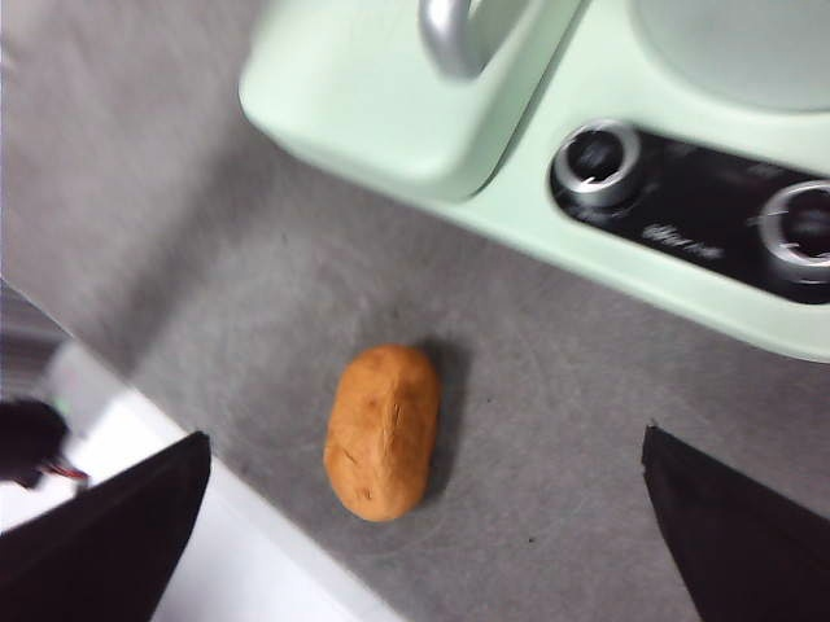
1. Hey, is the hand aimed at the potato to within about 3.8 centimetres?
No.
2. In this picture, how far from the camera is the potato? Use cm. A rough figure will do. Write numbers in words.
Twenty-nine centimetres.
